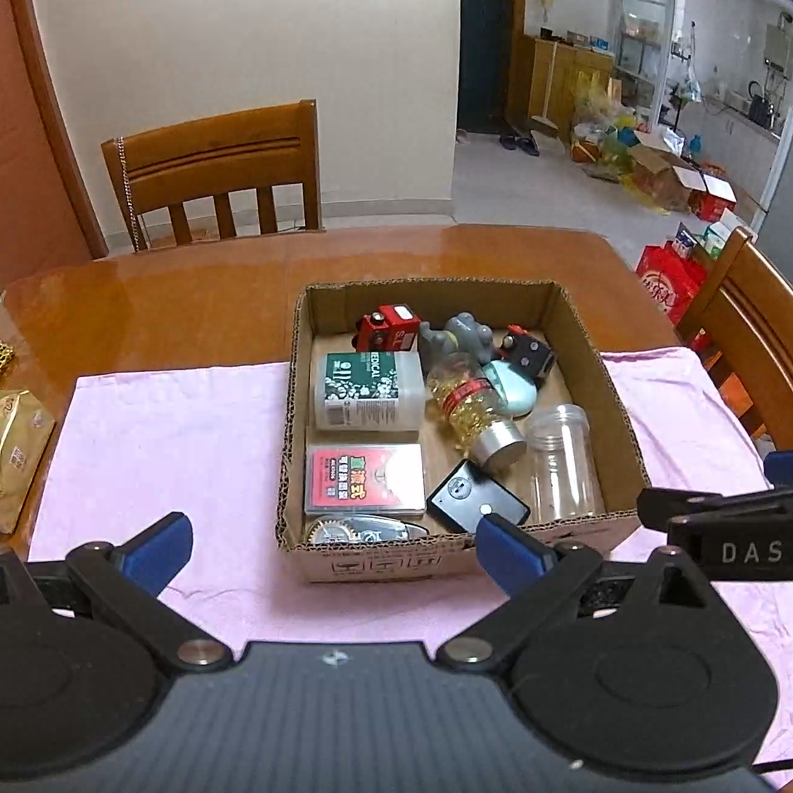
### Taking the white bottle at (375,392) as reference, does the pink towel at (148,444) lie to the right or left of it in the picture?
left

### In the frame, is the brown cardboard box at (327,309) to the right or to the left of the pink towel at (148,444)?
right

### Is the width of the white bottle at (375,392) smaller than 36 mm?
nope

